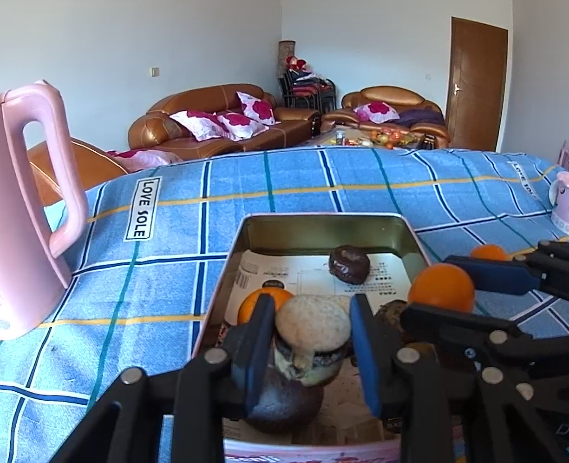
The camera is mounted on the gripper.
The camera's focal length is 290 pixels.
how far away is point (195,272) from point (522,104)
1) 2749 mm
2) 4194 mm
2

How far from the camera would you say point (195,272) is?
1) 67 mm
2) 508 mm
3) 131 mm
4) 258 mm
4

Can you tell me whether point (88,356) or point (444,334) is closer to the camera?
1) point (88,356)
2) point (444,334)
2

For the log: distance between point (88,356) and point (444,334)?
1) 73 mm
2) 132 mm
3) 237 mm
3

depth of point (223,177)
1) 737 mm
2) 346 mm
3) 505 mm
2

Give the depth of point (522,104) relative to the camera.
1) 5210 mm
2) 2446 mm
3) 11100 mm
2

